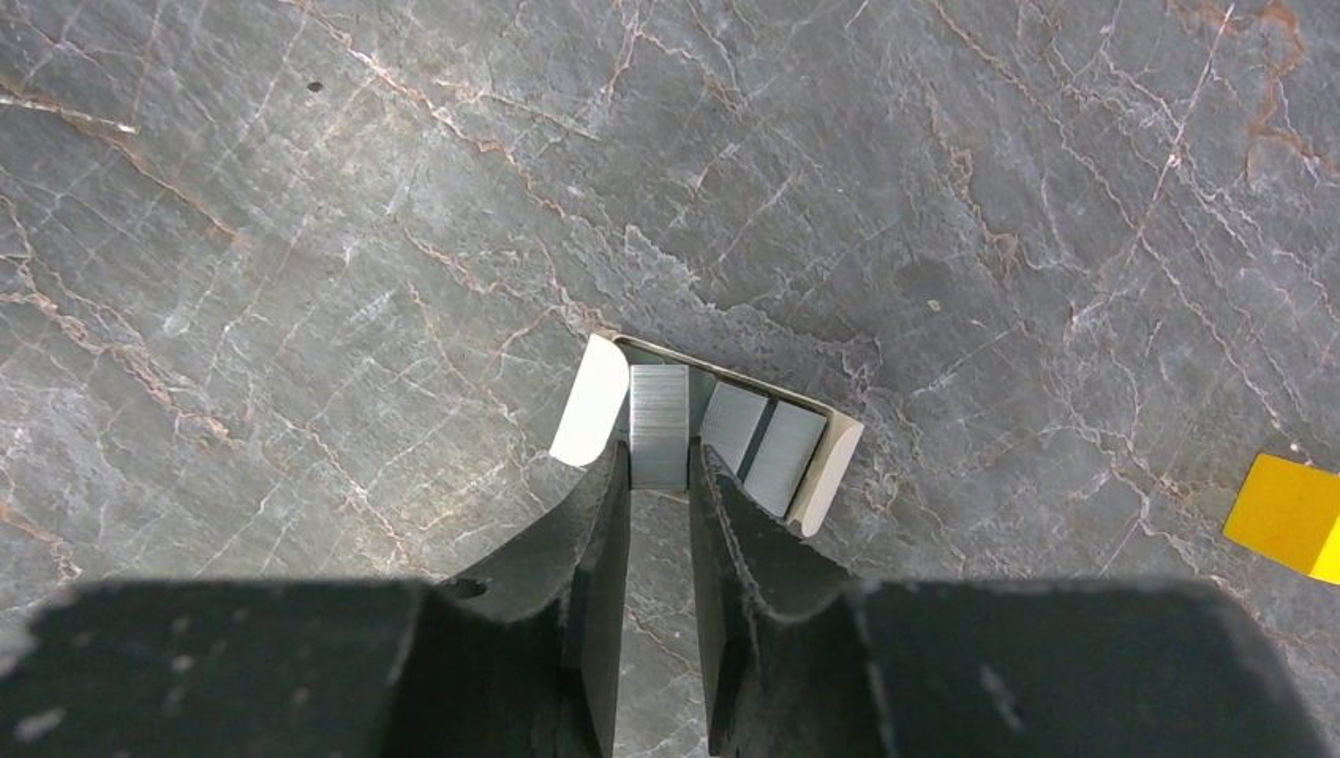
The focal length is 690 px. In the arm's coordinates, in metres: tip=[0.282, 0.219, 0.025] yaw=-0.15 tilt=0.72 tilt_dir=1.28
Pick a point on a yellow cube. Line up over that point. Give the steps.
Yellow cube: pixel (1282, 525)
Spot straight below the gripper: (659, 457)
Error right in the image ≈ 0.162 m
Error up in the image ≈ -0.025 m
Image right, in the arm's axes = (cos(yaw), sin(yaw)) = (cos(-0.15), sin(-0.15)) = (0.989, -0.149)
Image up, in the arm's axes = (-sin(yaw), cos(yaw)) = (0.149, 0.989)
Move = error right × image right + error up × image up = 0.162 × (0.989, -0.149) + (-0.025) × (0.149, 0.989) = (0.156, -0.049) m
Target = tip + move = (0.282, 0.219) + (0.156, -0.049) = (0.438, 0.170) m
Length of the move = √(0.156² + (-0.049)²) = 0.164 m
Lined up already (within 0.02 m)? 0.164 ≥ 0.02, so no
